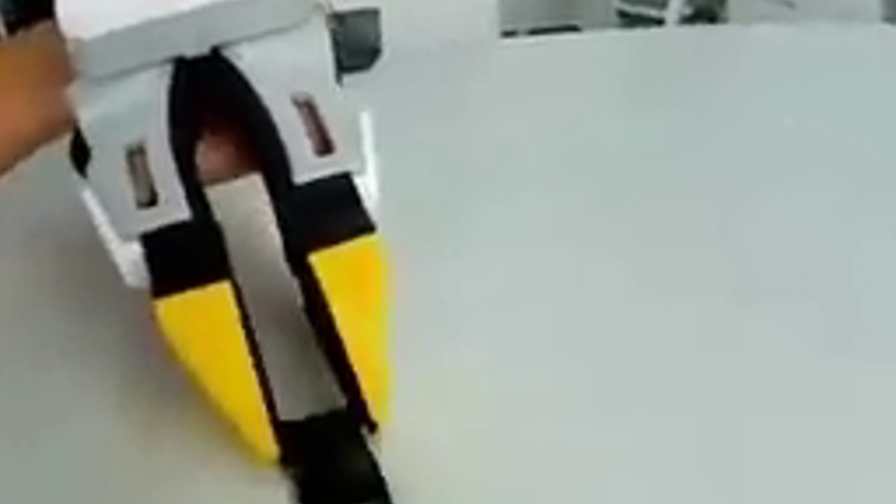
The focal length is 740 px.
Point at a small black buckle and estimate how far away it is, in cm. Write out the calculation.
Location: (344, 498)
Endpoints: (294, 490), (377, 461)
Apparent span = √((377 - 294)² + (490 - 461)²) = 88 px
Physical span ≈ 2.1 cm
Distance = focal length · physical span / apparent span = 740 · 2.1 / 88 = 17.7 cm
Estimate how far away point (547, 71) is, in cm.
58.3
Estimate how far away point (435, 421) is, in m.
0.198
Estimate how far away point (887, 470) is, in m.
0.157
